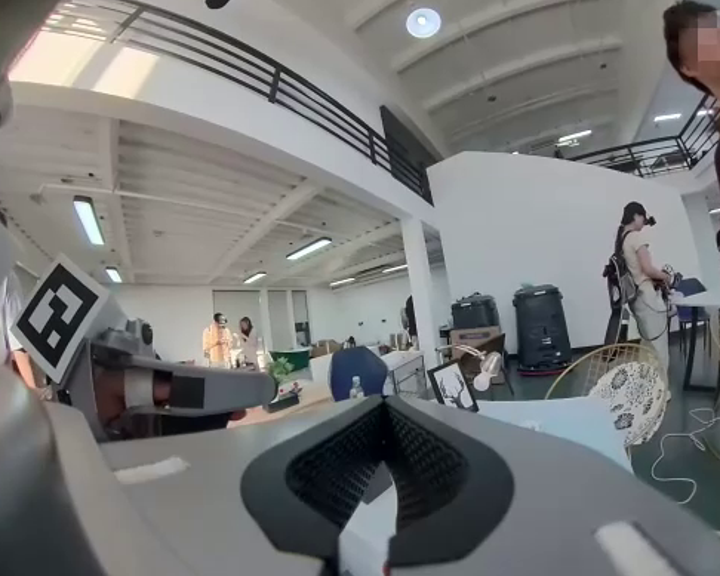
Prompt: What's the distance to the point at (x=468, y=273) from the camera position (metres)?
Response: Approx. 3.182 metres

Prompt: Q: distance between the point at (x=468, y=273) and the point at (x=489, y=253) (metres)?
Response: Approx. 0.435 metres

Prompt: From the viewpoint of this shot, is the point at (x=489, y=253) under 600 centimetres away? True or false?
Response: True

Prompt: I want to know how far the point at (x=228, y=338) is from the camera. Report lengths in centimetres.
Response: Approx. 359.2 centimetres

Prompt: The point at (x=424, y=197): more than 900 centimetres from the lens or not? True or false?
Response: False

